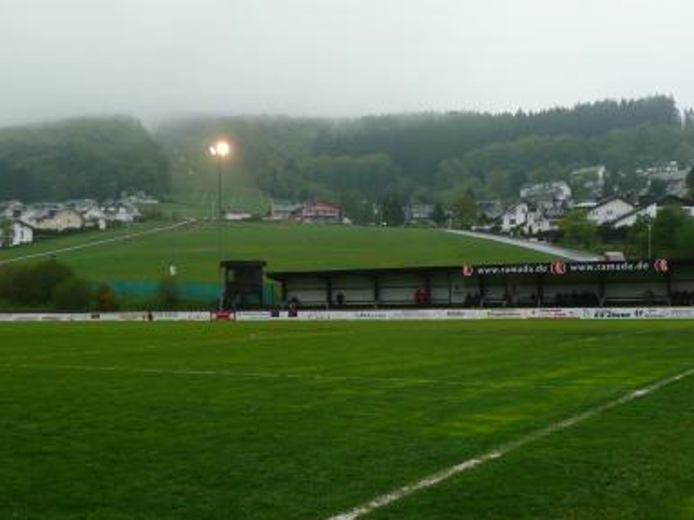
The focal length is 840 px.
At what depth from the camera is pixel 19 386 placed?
17021 millimetres

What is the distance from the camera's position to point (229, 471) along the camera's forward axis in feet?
27.4

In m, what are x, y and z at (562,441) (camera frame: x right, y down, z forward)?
(2.48, 2.09, 9.79)

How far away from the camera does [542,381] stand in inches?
640

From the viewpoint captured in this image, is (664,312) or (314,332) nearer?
(314,332)

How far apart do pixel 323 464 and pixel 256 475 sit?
787mm

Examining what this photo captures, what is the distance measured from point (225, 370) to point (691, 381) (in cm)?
1020

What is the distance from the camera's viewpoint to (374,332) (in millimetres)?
38187

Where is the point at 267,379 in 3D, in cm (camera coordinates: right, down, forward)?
(-167, 250, 1766)

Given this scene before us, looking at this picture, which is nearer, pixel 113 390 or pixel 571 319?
pixel 113 390

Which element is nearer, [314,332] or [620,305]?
[314,332]

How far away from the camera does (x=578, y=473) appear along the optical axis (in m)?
8.09

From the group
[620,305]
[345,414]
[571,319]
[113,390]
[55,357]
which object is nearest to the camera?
[345,414]

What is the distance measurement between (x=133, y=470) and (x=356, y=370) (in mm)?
10996

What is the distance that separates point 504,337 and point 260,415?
20.5m

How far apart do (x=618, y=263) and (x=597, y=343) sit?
120ft

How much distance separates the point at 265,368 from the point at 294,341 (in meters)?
11.6

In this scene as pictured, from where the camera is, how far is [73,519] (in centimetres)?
663

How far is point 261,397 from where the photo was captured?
572 inches

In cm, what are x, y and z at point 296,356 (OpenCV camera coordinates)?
(-146, 276, 2431)

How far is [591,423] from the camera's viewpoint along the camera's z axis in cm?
1112

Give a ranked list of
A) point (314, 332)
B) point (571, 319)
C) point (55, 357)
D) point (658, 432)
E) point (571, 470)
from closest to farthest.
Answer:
1. point (571, 470)
2. point (658, 432)
3. point (55, 357)
4. point (314, 332)
5. point (571, 319)

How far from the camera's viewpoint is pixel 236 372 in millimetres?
19467
